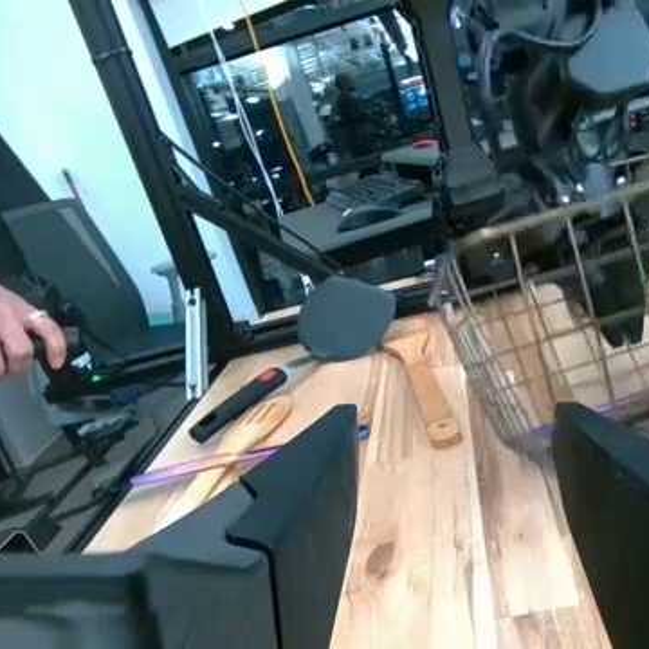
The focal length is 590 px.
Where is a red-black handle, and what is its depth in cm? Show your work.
Position in the image: (256, 390)
Endpoints: (192, 437), (282, 371)
Size in the image = sqrt((282 - 192)^2 + (437 - 371)^2) = 112 px
Real size ≈ 11.3 cm
Depth = focal length * real size / size in the image = 590 * 11.3 / 112 = 59.5 cm
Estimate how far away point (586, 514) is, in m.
0.09
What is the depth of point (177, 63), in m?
3.49
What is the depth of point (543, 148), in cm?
39.5
